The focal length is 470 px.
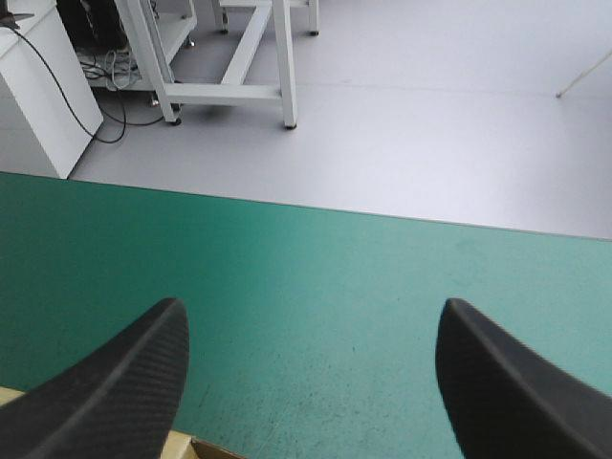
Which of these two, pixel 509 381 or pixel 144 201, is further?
pixel 144 201

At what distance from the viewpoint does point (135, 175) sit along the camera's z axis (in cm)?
198.3

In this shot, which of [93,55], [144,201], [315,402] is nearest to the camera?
[315,402]

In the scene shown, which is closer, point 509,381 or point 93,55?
point 509,381

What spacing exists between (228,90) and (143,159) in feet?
1.592

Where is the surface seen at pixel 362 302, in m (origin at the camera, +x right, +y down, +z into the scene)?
(0.071, 0.117, 0.579)

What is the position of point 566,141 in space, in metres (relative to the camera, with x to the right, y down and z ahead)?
(1.120, -0.284, 2.043)

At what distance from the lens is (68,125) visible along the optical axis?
1.930 meters

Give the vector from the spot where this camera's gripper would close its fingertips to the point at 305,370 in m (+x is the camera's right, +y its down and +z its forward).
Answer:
(-0.001, 0.147, 0.399)

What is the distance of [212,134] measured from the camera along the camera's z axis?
217.1cm

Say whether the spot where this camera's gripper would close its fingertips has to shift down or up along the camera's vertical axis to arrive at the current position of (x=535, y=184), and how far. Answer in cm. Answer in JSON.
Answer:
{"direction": "up", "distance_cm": 12.3}

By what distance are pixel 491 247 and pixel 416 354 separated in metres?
0.198

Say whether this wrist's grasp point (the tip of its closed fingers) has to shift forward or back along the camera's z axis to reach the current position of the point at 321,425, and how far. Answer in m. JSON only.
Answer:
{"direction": "forward", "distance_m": 0.358}

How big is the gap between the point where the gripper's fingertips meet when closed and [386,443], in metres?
0.404

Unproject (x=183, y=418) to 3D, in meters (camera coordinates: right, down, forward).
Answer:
(-0.126, 0.218, 0.493)

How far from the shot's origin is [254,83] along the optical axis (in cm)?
240.6

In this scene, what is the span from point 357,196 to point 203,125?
855 mm

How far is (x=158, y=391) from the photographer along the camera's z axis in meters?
0.101

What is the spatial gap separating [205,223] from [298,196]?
1166 millimetres

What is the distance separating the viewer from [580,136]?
2.062 metres

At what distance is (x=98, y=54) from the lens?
2260mm

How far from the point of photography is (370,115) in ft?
7.302

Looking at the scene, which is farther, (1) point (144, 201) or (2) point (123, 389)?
(1) point (144, 201)

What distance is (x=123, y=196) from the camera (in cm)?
73.5

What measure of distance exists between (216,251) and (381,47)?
7.666 ft

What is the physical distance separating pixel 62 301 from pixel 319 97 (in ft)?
6.278

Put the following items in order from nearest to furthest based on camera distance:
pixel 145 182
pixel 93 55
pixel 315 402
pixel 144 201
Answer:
1. pixel 315 402
2. pixel 144 201
3. pixel 145 182
4. pixel 93 55
